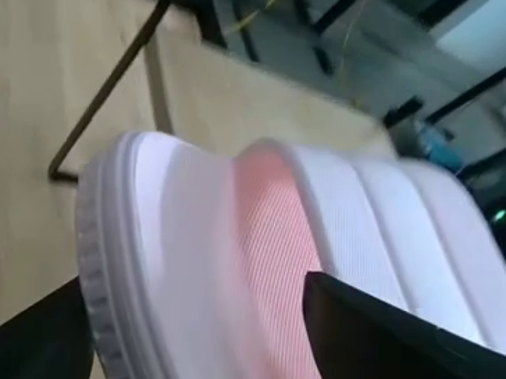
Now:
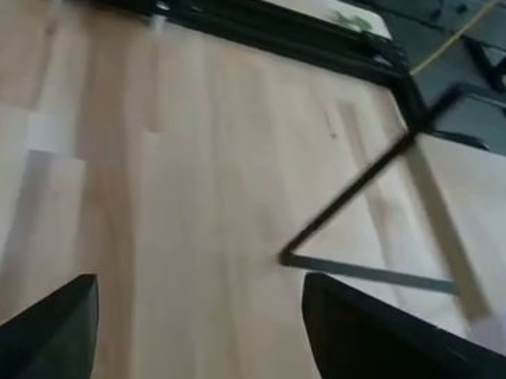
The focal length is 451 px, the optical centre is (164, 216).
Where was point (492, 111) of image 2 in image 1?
[312, 64]
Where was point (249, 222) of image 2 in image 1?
[16, 141]
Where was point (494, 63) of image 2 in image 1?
[314, 20]
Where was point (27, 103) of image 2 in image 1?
out of view
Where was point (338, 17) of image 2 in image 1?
out of view
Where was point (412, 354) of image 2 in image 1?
on the gripper
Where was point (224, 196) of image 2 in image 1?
out of view
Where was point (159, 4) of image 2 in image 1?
out of view
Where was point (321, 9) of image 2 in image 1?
out of view
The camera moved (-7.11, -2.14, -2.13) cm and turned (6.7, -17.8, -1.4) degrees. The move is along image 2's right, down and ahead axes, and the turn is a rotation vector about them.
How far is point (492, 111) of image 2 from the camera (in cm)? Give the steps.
Same point in image 1: (312, 64)
Lens distortion: too large to triangulate
Estimated depth ≈ 265.7 cm
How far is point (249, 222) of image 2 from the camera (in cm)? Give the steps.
Same point in image 1: (16, 141)
Lens distortion: small
Corrected for the turn = (16, 141) rotated by (-6.7, 17.8, 1.4) degrees = (163, 195)
Parallax in x = 163 − 249 = -86 px
Pixels from centre = 163 − 164 = -1 px
Depth = (focal length × move right − pixels from centre × move ahead) ÷ parallax = (451 × (-7.11) − (-1) × (-2.13)) ÷ (-86) = (-3206.61 − 2.13) ÷ (-86) = -3208.74 ÷ (-86) = 37.3 cm
